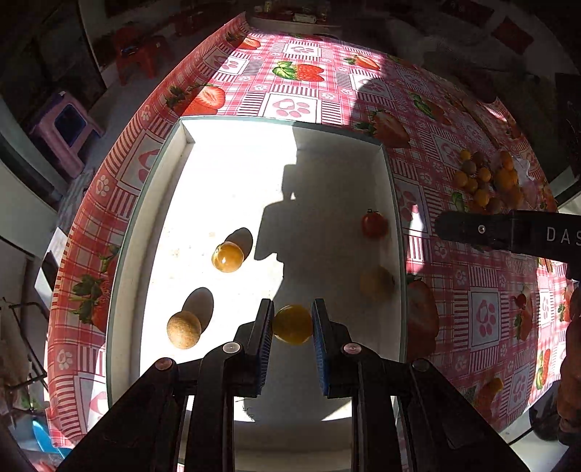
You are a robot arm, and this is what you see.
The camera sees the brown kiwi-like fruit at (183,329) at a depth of 12.8 cm.
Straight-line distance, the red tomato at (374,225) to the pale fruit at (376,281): 5.0 cm.
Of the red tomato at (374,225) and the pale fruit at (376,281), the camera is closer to the pale fruit.
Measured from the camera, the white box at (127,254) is 13.6 cm away.
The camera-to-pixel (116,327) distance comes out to 12.1 cm.
